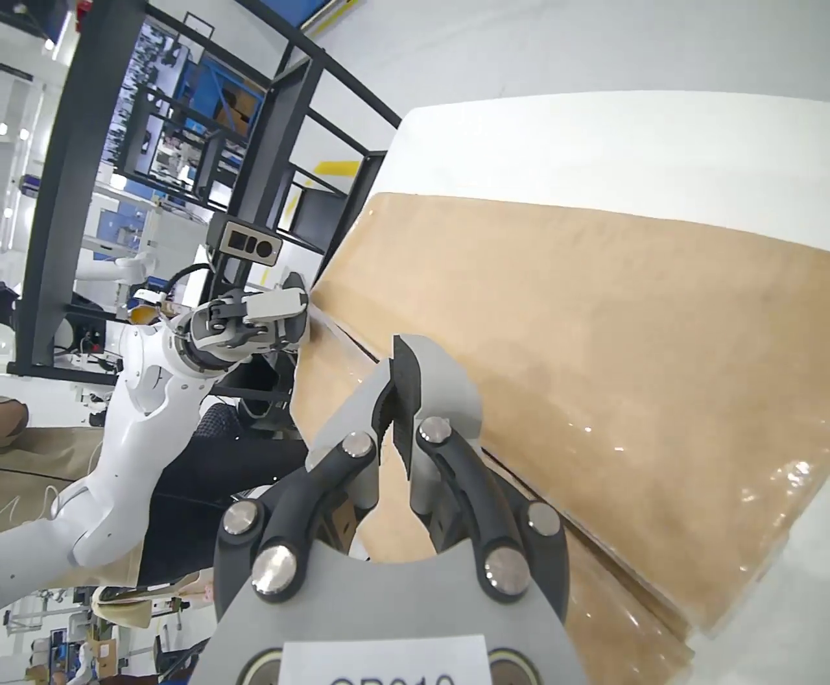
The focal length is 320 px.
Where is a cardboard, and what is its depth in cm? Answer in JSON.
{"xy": [650, 367], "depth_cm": 11.3}
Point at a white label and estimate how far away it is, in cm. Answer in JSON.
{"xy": [436, 660], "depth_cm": 4.3}
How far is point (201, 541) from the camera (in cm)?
67.7
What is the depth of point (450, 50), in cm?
152.8
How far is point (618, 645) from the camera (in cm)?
10.4
